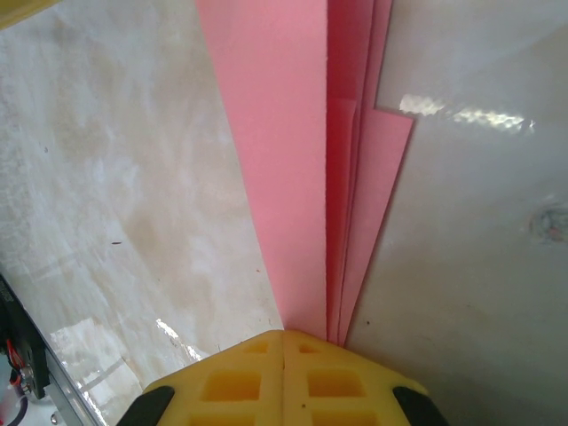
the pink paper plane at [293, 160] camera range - 7.8 cm
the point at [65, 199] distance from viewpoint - 18.7 cm
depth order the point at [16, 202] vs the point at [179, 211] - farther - The point at [16, 202]
